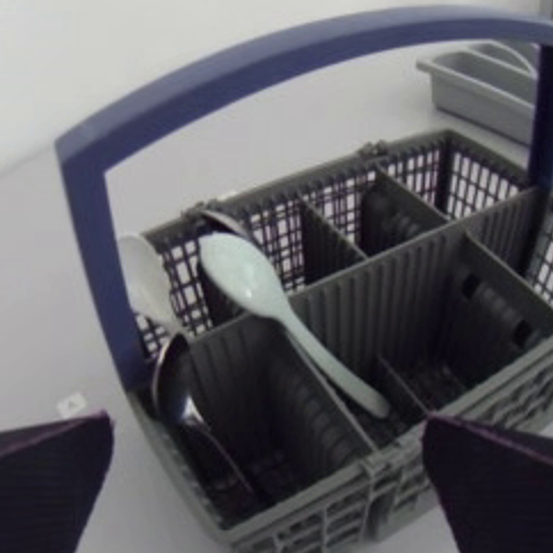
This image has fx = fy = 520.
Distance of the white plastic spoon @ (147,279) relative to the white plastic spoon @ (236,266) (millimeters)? roughly 78 mm
